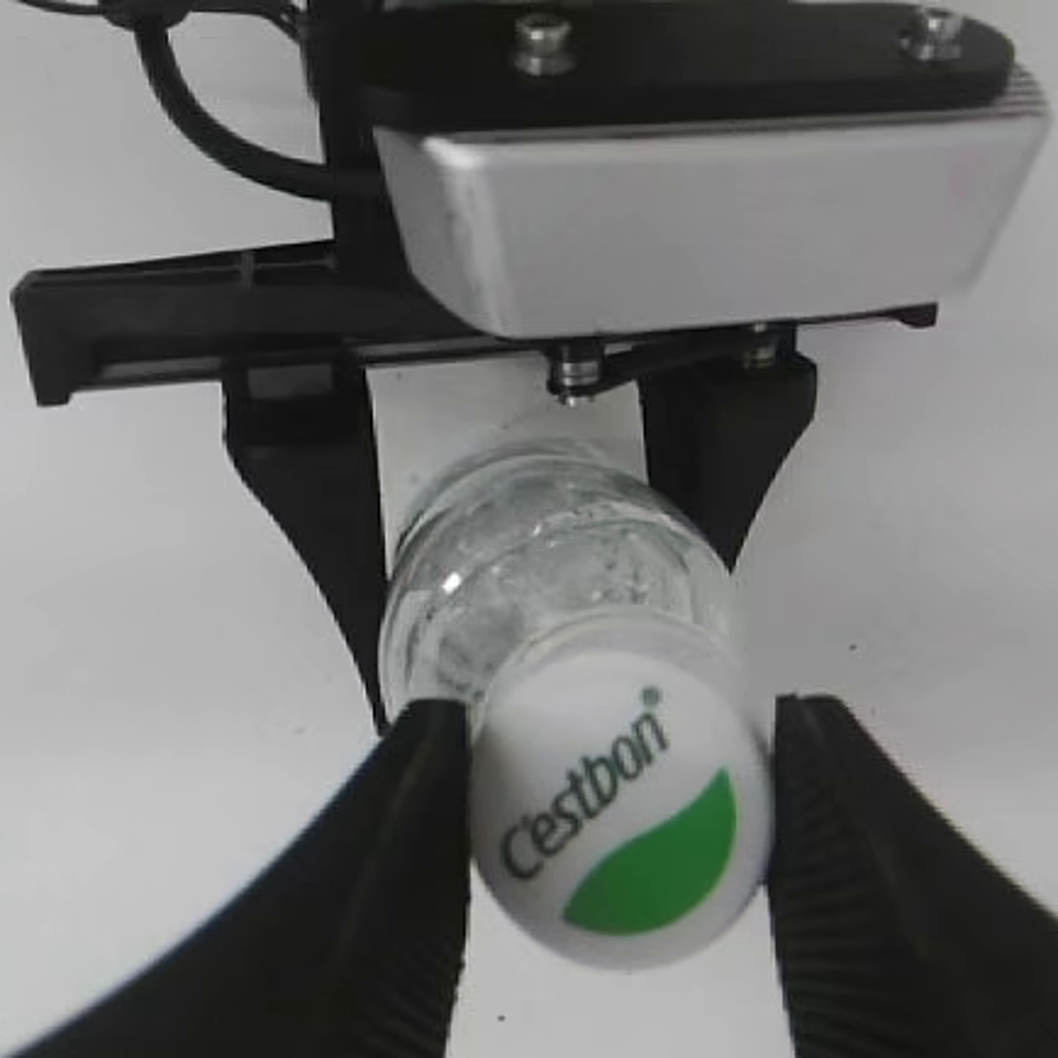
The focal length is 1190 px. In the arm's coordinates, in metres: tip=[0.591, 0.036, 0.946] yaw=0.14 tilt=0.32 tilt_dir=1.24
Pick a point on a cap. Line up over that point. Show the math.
Cap: at (620, 830)
Going straight down, the gripper lands at: (625, 791)
Gap right in the image ≈ -0.001 m
Gap up in the image ≈ -0.003 m
Image right, in the arm's axes = (cos(yaw), sin(yaw)) = (cos(0.14), sin(0.14)) = (0.990, 0.140)
Image up, in the arm's axes = (-sin(yaw), cos(yaw)) = (-0.140, 0.990)
Move = gap right · image right + gap up · image up = -0.001 · (0.990, 0.140) + (-0.003) · (-0.140, 0.990) = (-0.001, -0.003) m
Target = tip + move = (0.591, 0.036) + (-0.001, -0.003) = (0.590, 0.033) m
Length of the move = √((-0.001)² + (-0.003)²) = 0.003 m
Lined up before the move (within 0.02 m)? 0.003 < 0.02, so yes
